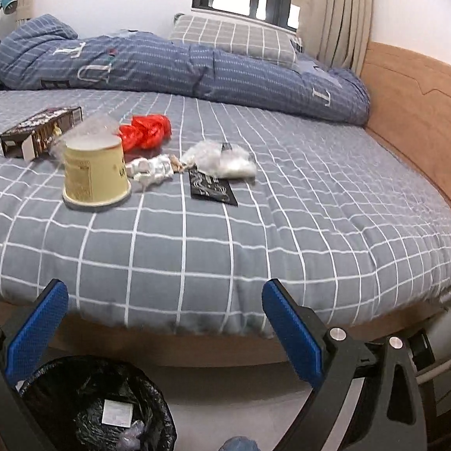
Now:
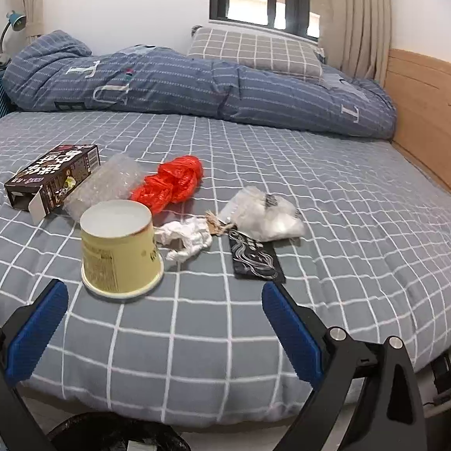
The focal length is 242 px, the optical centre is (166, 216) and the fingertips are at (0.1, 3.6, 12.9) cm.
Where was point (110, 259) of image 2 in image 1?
[87, 169]
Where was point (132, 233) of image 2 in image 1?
[105, 147]
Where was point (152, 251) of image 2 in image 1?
[121, 169]
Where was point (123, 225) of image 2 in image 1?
[98, 144]
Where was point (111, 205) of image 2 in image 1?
[90, 137]
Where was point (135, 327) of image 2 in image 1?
[105, 228]
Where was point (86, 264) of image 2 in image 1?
[67, 180]
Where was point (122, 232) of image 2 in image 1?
[98, 147]
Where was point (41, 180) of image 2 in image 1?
[33, 128]
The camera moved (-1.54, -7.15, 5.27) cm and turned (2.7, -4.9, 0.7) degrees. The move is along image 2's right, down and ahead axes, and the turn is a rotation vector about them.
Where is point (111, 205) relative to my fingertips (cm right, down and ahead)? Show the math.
In image 1: (90, 137)
Lens distortion: too large to triangulate
Depth ≈ 22.8 cm
Right of the camera ≈ -5.4 cm
Down from the camera ≈ -1.1 cm
Offset = (right, down, depth) - fingertips = (-5.4, -1.1, 22.8) - (0.1, 3.6, 12.9) = (-5.5, -4.7, 9.9) cm
Between the fingers? no
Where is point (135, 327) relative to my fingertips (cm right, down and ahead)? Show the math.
In image 1: (105, 228)
Lens distortion: too large to triangulate
Depth ≈ 19.0 cm
Right of the camera ≈ -2.7 cm
Down from the camera ≈ 9.6 cm
Offset = (right, down, depth) - fingertips = (-2.7, 9.6, 19.0) - (0.1, 3.6, 12.9) = (-2.8, 6.0, 6.1) cm
Between the fingers? no
